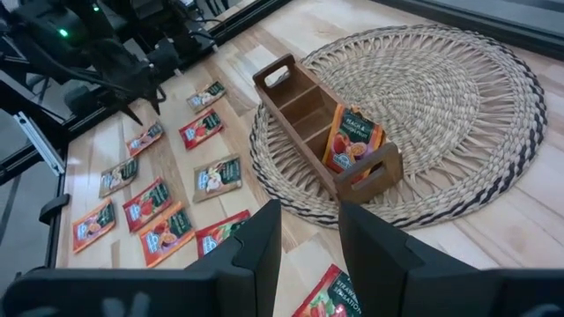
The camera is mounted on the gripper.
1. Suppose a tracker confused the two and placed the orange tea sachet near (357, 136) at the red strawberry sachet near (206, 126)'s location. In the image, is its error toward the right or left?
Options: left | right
left
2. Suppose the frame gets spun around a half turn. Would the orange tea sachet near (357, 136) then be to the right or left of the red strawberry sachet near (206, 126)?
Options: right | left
left
